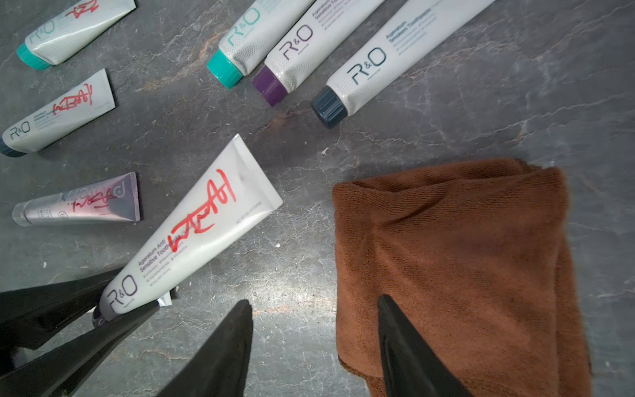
gripper to the white toothpaste tube at pixel (426,21): go left or go right?
A) right
B) left

A

Which way should the end effector shift to line up with the brown cloth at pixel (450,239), left or right?
A) left
B) right

B

How far does the hand need to go straight ahead to be even with the white toothpaste tube at pixel (426,21)?
A) 26.1 centimetres
B) 7.3 centimetres
C) 13.8 centimetres
D) 3.9 centimetres

C

What is the remaining forward travel for the fingers to reach the brown cloth?
A) 6.4 centimetres
B) 4.1 centimetres

A

